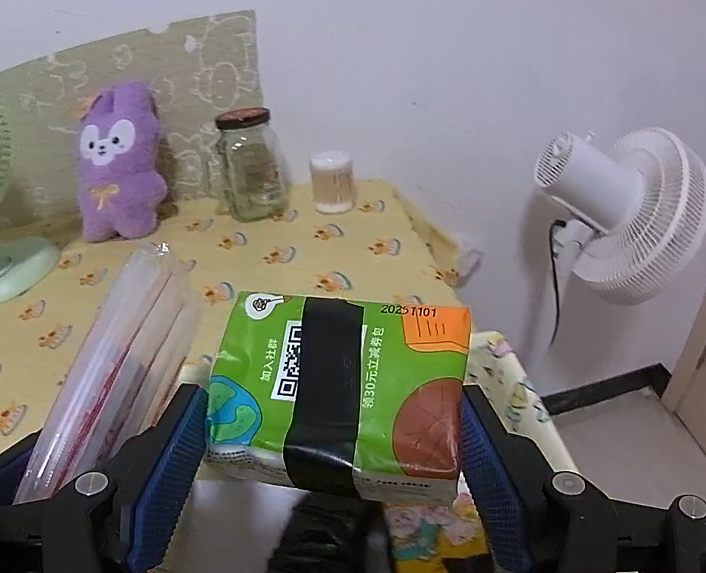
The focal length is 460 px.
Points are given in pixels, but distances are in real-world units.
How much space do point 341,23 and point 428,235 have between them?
1.179 feet

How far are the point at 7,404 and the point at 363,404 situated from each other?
0.372 metres

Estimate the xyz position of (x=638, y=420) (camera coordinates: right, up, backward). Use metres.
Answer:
(0.818, -0.384, -1.078)

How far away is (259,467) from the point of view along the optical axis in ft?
0.357

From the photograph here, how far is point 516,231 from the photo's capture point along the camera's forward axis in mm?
788

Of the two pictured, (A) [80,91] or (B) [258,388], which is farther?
(A) [80,91]

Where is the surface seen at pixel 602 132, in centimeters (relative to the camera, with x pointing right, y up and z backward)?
(45.6, 27.5, -70.4)

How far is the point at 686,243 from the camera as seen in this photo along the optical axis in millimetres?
484

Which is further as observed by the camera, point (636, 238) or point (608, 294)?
point (608, 294)

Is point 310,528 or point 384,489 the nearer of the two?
point 384,489

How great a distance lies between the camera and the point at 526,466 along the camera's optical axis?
82mm

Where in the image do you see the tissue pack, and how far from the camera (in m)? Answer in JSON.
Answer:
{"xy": [341, 385], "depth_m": 0.113}

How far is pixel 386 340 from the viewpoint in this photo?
0.119m

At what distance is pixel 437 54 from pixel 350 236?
0.324 metres

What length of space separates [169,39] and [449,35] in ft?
1.334

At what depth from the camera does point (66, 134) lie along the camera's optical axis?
57.2cm

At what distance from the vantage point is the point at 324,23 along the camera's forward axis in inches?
22.15

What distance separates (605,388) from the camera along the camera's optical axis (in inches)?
43.69
